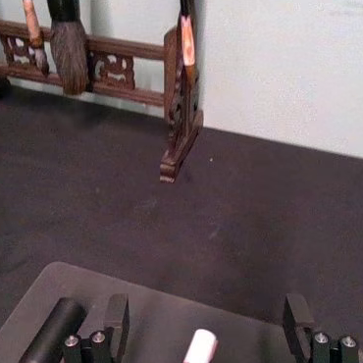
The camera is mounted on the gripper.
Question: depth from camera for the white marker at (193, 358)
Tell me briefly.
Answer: 8.7 inches.

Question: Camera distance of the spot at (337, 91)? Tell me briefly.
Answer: Its depth is about 13.7 inches.

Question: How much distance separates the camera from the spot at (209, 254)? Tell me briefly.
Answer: Maybe 11.6 inches.

